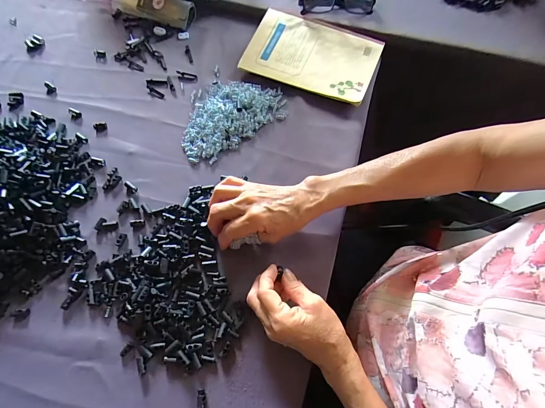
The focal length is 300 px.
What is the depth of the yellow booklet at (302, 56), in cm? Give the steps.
Edges: (252, 37), (373, 76)
Actual span ~ 20.7 cm
Span in the image = sqrt((373 - 252)**2 + (76 - 37)**2) = 127 px
Depth = focal length * actual span / span in the image = 300 * 20.7 / 127 = 48.9 cm
